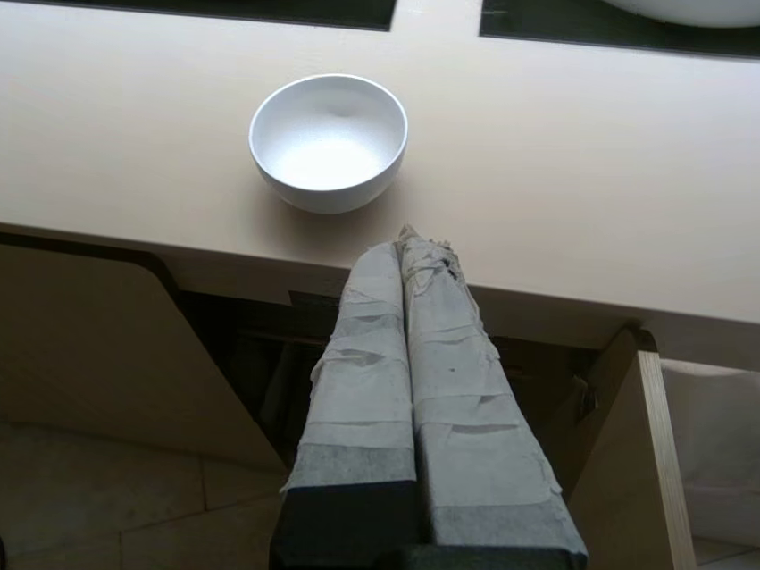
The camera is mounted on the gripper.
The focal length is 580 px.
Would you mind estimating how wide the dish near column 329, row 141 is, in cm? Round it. 11 centimeters.
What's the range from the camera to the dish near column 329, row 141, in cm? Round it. 46 centimeters.
